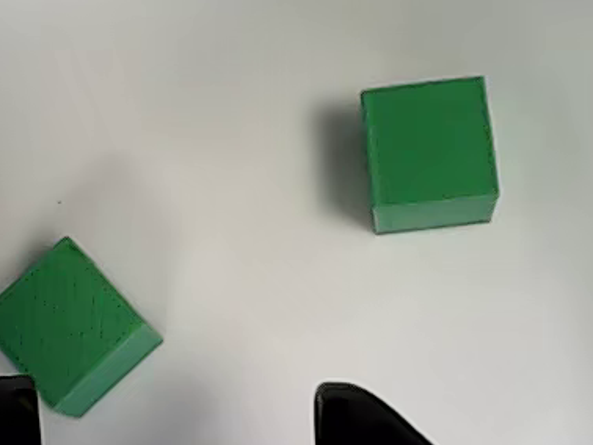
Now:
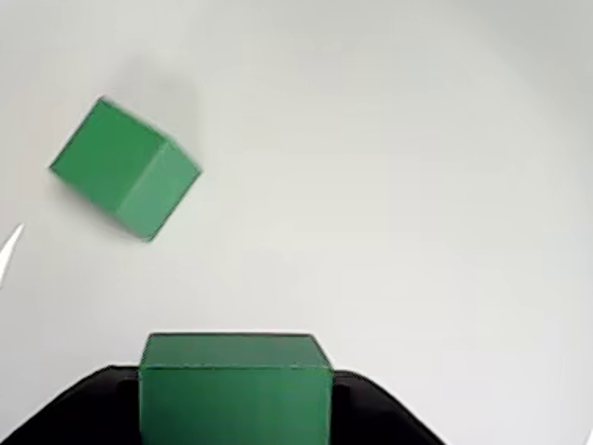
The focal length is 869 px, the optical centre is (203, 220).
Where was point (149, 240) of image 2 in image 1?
[80, 415]
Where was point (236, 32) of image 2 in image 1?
[244, 135]
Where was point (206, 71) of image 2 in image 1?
[193, 184]
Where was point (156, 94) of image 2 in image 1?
[117, 200]
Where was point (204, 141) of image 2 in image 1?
[174, 289]
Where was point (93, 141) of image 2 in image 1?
[30, 298]
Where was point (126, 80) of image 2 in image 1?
[79, 167]
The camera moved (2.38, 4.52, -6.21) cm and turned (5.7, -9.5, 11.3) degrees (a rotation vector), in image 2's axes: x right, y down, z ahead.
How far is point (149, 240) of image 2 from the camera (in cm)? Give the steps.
In image 1: (80, 415)
Lens distortion: too large to triangulate
Depth by eye ≈ 20.4 cm
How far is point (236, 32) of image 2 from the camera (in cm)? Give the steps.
In image 1: (244, 135)
Lens distortion: small
Without the rotation = (244, 135) rotated by (-5.7, 9.5, -11.3) degrees = (380, 200)
Shift in y = 200 − 32 = 168 px
Pixels from centre = 200 − 220 = -20 px
Depth = (focal length × move down − pixels from centre × move ahead) / shift = (869 × 4.52 − (-20) × (-6.21)) / 168 = (3927.88 − 124.2) / 168 = 3803.68 / 168 = 22.6 cm
